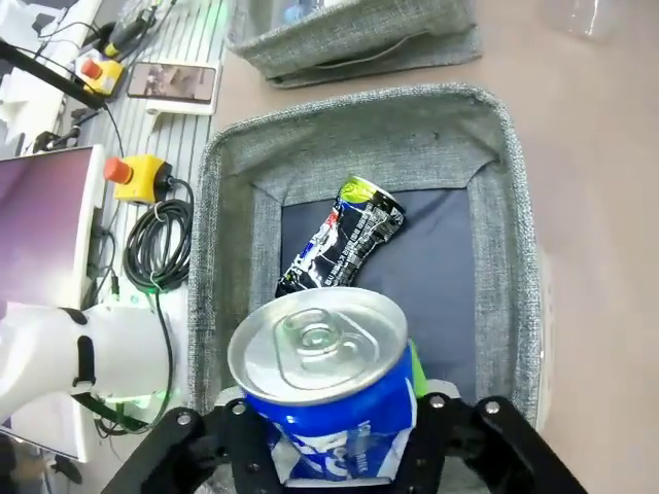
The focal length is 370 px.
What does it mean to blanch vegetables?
Boil briefly, then cool in ice water
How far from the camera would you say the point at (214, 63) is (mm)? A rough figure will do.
579
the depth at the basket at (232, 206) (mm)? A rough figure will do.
301
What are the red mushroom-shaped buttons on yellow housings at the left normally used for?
They are normally used to stop a machine quickly in an emergency.
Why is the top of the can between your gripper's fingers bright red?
The top of that can isn't red; it is plain silver metal.
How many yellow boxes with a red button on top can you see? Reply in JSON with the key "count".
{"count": 2}
